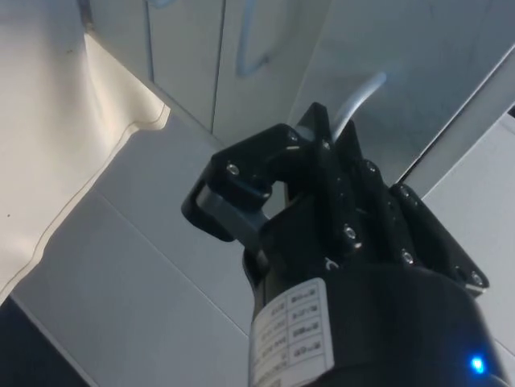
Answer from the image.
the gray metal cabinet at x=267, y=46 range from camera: 309 millimeters
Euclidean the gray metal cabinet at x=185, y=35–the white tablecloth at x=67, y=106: 217 millimeters
